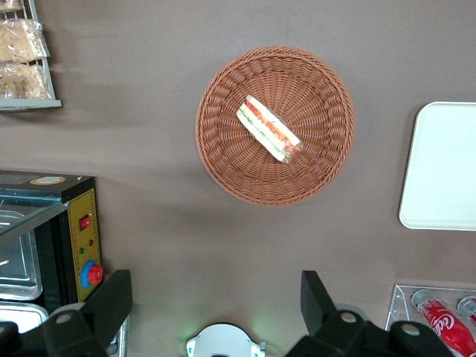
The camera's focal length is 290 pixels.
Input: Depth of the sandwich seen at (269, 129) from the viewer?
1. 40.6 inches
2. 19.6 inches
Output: 2
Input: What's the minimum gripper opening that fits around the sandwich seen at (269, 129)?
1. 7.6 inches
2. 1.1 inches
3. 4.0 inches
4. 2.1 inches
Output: 4
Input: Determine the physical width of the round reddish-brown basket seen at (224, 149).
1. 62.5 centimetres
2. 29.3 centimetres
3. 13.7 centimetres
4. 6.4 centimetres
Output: 2
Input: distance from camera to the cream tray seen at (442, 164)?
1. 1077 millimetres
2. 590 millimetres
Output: 2
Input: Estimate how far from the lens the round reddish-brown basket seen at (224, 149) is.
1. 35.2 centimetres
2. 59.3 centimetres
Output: 2
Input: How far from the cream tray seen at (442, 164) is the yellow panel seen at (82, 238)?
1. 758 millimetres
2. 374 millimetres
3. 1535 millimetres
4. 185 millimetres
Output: 1
